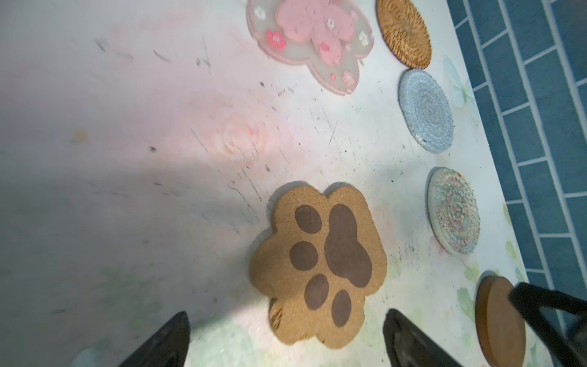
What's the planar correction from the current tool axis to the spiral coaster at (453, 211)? Right: 20.6 cm; down: 4.3 cm.
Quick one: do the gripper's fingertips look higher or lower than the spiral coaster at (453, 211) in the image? Lower.
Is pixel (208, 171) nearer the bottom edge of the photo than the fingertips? No.
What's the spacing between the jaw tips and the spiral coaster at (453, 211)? 26.2 cm.
